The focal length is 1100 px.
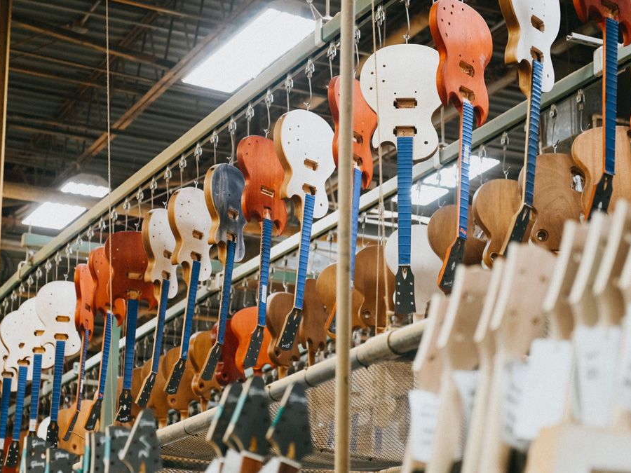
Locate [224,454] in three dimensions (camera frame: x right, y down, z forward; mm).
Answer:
(-157, 378, 1913)

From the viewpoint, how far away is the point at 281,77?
4.00m

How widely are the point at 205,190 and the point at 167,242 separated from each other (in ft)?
1.66

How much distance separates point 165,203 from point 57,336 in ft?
3.25

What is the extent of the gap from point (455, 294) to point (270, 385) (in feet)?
6.53

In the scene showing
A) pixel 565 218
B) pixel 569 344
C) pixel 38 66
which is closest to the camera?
pixel 569 344

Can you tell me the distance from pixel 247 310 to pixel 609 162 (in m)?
2.55

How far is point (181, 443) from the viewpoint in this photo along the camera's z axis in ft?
14.5

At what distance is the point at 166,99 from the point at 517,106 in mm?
6782

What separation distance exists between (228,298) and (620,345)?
111 inches

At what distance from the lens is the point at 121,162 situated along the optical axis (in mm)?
11193

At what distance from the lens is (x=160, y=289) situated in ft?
14.4

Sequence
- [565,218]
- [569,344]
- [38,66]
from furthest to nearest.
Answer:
[38,66]
[565,218]
[569,344]

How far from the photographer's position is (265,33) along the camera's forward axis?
6276 millimetres

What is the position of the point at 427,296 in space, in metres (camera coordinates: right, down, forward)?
(0.34, 0.18, 3.31)

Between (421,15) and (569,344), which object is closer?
(569,344)

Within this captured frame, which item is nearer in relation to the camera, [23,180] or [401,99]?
[401,99]

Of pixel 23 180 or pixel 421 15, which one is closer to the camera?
pixel 421 15

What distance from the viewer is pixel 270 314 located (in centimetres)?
446

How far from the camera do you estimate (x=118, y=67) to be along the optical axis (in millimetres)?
9640

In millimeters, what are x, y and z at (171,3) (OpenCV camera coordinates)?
(-1107, -1793, 8479)

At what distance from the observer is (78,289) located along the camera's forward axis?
518cm

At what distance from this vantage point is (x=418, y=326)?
91.5 inches
